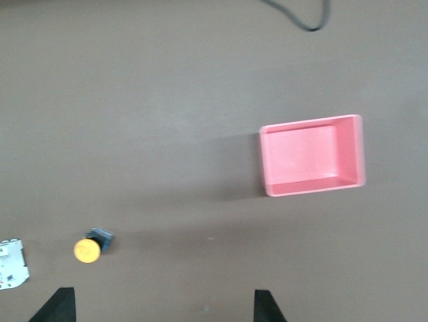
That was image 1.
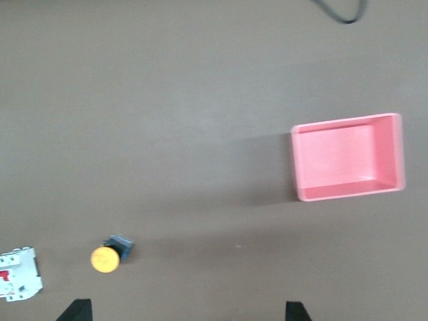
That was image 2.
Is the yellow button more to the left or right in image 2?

Left

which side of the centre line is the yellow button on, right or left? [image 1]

Left

